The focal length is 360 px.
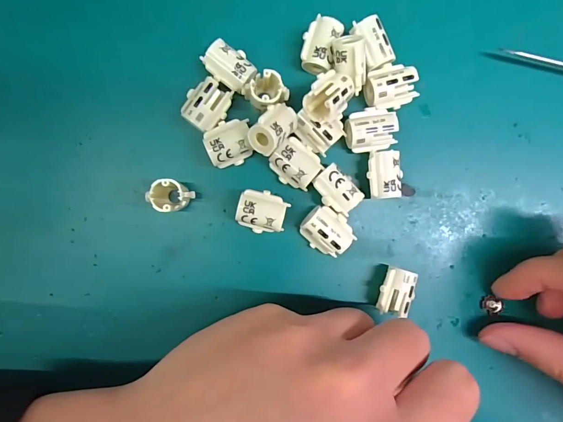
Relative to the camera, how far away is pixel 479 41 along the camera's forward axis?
18.5cm

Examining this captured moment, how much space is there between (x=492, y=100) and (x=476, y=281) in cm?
9.1

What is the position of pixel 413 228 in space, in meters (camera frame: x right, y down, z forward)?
(0.065, 0.009, 0.183)

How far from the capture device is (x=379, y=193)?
168mm

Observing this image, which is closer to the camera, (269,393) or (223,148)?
(269,393)

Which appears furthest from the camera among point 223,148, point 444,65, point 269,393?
point 444,65

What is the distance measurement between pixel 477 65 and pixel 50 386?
0.797 feet

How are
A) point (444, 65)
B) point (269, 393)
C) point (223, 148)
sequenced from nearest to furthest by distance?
point (269, 393) < point (223, 148) < point (444, 65)

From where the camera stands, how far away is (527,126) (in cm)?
18.8

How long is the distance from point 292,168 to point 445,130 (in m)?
0.081

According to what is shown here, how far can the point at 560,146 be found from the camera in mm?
191

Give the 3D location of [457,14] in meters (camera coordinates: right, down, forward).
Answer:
(0.087, -0.097, 0.183)

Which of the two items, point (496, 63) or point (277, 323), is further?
point (496, 63)

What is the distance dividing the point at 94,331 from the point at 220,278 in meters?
0.066

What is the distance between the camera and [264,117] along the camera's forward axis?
5.95 inches

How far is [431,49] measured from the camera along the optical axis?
0.182m

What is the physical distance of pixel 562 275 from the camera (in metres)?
0.154

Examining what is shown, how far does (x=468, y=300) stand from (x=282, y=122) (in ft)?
0.423

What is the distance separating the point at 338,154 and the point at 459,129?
0.203 feet

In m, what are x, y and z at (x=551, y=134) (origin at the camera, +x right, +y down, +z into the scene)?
(0.136, -0.039, 0.190)

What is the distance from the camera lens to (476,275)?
7.40 inches

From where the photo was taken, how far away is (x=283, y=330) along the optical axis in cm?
12.4

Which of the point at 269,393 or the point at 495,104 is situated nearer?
the point at 269,393
